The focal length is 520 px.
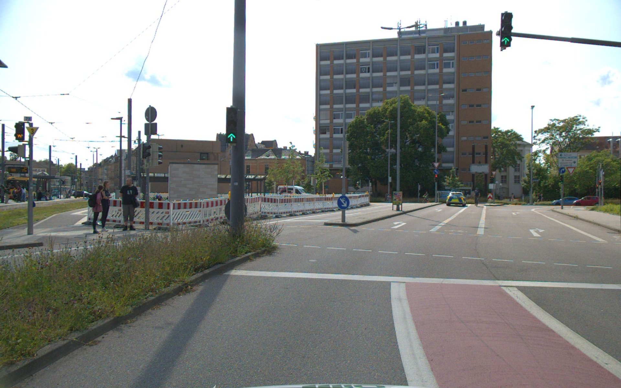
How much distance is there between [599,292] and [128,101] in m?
31.8

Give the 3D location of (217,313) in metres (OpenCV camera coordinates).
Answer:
(-1.23, 1.46, 6.52)

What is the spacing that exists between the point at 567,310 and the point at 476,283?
1.94 m

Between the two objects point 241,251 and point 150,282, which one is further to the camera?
point 241,251

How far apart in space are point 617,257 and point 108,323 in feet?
42.1

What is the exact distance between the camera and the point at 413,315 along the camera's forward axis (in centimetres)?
652

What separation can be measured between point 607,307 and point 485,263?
4.37 metres

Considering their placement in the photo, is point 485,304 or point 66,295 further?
point 485,304

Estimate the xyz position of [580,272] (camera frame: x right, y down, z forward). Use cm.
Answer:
(537, 158, 1060)

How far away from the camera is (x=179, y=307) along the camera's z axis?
6548 mm

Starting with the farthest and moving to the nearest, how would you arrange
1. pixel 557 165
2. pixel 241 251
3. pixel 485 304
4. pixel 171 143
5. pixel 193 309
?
pixel 171 143
pixel 557 165
pixel 241 251
pixel 485 304
pixel 193 309

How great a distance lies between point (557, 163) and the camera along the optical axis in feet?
164

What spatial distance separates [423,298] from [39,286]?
507 cm

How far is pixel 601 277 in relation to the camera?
32.8 ft

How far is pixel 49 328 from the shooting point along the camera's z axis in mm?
4580

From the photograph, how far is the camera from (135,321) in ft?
18.9

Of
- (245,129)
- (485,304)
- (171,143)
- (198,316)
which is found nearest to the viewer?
(198,316)

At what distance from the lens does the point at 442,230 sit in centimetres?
2080

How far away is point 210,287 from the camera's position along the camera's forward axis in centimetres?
786

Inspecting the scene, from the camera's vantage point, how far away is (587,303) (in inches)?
300

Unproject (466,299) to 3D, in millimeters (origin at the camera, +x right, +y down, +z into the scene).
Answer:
(2203, 1515, 7641)

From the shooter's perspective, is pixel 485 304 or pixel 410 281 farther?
pixel 410 281

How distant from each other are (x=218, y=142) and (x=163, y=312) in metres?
63.1
